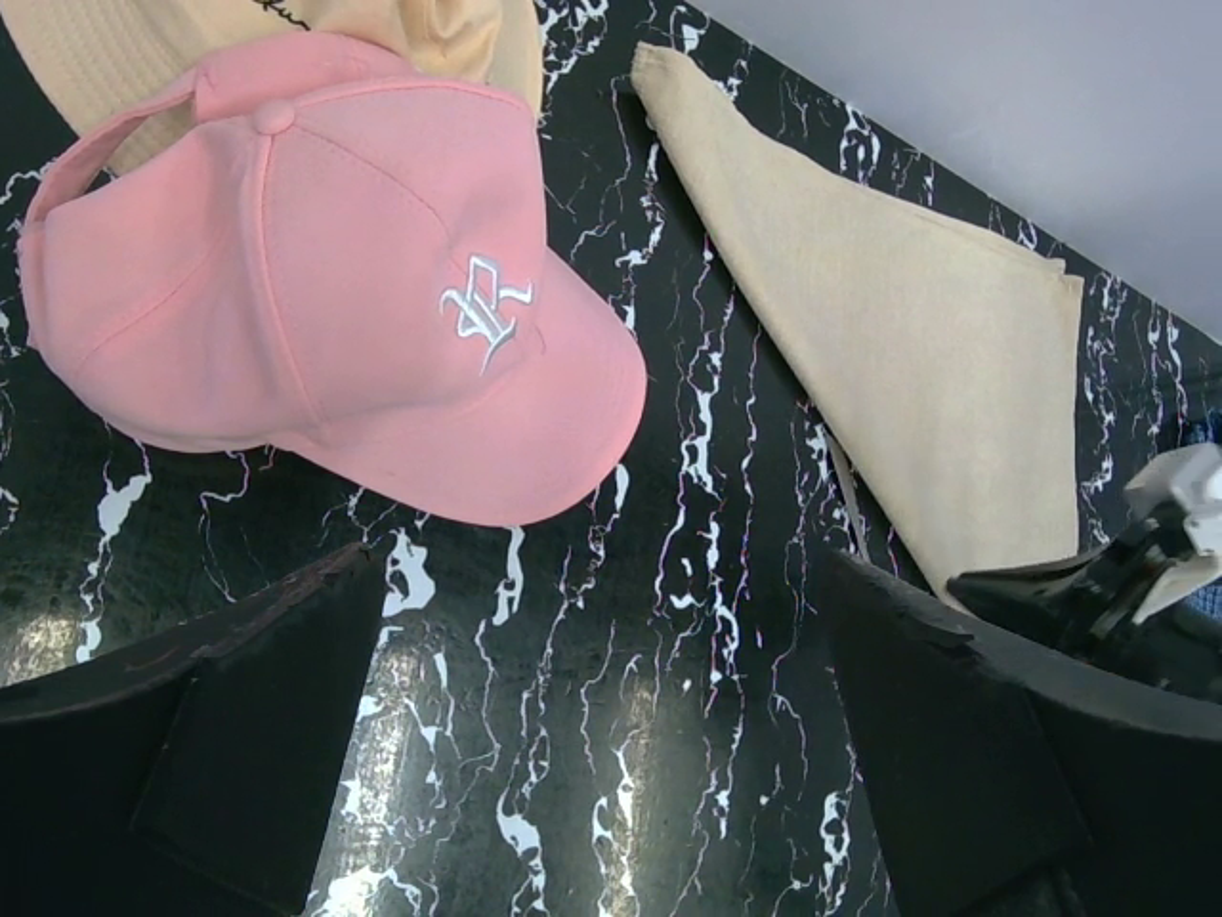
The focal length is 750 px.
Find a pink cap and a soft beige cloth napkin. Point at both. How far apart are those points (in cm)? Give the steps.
Pink cap: at (325, 281), depth: about 25.7 cm
Soft beige cloth napkin: at (927, 333), depth: about 57.6 cm
Difference across the image: about 34.6 cm
Depth difference = 57.6 - 25.7 = 31.9 cm
Total distance = sqrt(difference across the image^2 + depth difference^2) = sqrt(34.6^2 + 31.9^2) = 47.1 cm
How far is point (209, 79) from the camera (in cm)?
28.8
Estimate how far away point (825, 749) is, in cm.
47.6
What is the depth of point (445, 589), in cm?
37.1
